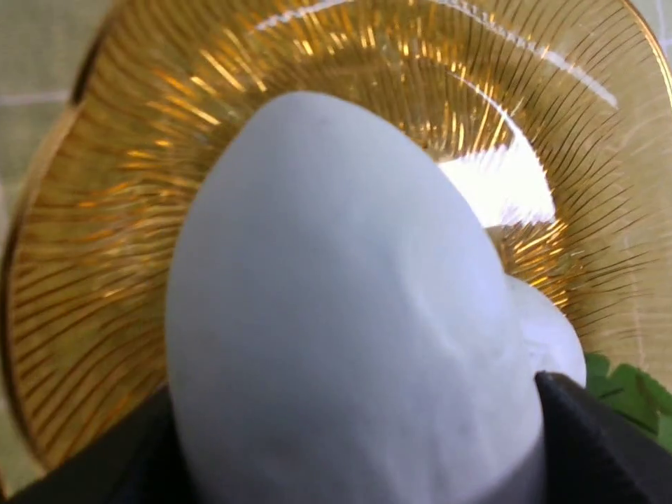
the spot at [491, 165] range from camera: 25.1 centimetres
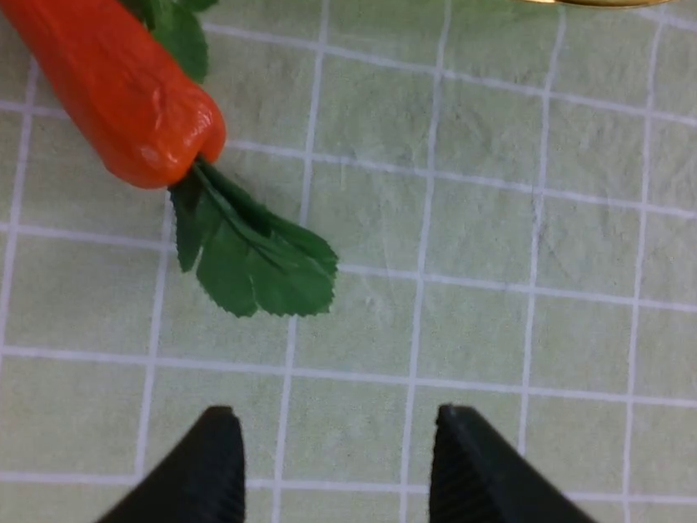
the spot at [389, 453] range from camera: 27.7 centimetres
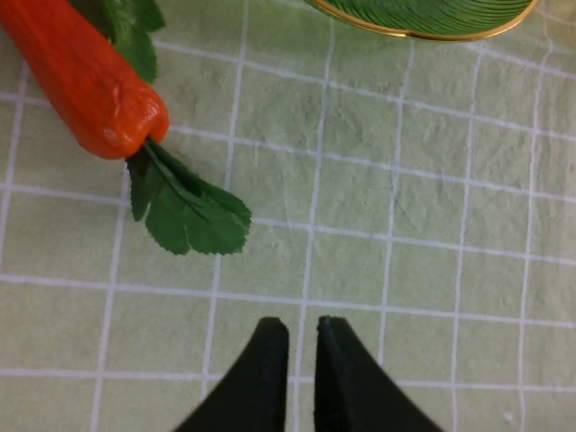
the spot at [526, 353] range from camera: 33.0 centimetres
